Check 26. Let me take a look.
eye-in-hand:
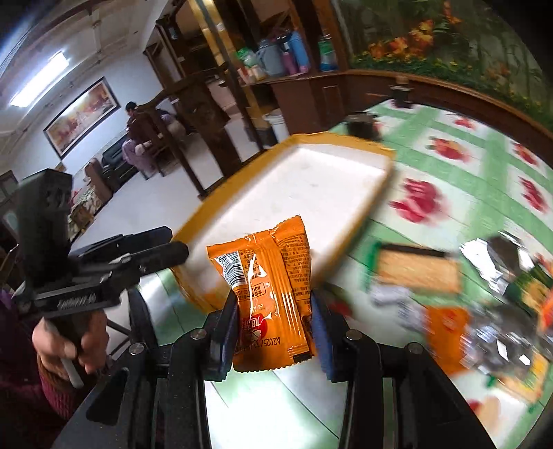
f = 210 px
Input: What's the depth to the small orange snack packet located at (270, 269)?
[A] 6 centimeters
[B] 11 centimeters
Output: B
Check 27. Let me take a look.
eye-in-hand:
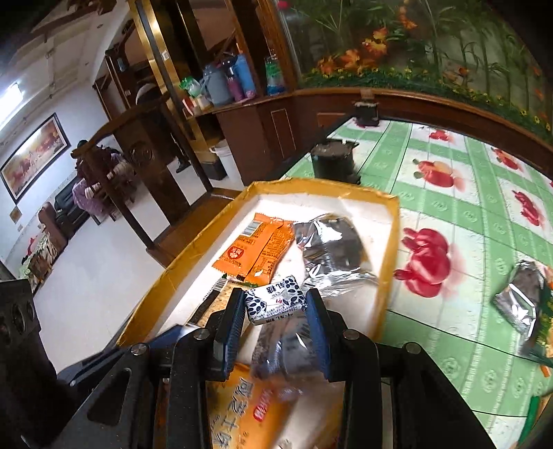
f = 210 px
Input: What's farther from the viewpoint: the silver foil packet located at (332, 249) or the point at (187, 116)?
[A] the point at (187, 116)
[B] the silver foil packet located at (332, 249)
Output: A
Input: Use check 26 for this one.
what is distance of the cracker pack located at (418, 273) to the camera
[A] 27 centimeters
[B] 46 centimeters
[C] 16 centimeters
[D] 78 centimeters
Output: C
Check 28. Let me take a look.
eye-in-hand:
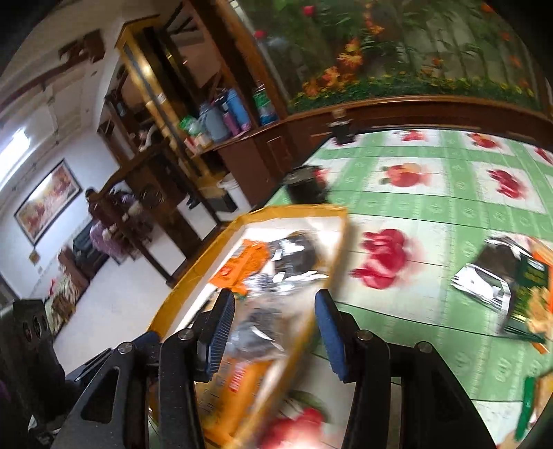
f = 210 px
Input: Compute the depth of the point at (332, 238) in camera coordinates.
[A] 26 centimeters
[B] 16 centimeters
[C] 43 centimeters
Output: A
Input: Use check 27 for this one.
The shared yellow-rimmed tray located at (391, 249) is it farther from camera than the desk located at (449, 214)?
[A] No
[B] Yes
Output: A
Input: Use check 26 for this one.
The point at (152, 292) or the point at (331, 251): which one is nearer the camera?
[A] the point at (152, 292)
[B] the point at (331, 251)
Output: B
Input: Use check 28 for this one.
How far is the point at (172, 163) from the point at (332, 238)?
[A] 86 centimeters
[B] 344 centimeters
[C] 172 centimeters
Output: A
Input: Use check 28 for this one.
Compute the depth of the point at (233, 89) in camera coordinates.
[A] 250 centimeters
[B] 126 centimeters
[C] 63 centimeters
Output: B
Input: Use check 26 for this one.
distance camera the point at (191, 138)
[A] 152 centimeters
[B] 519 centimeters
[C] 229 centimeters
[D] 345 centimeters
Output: D
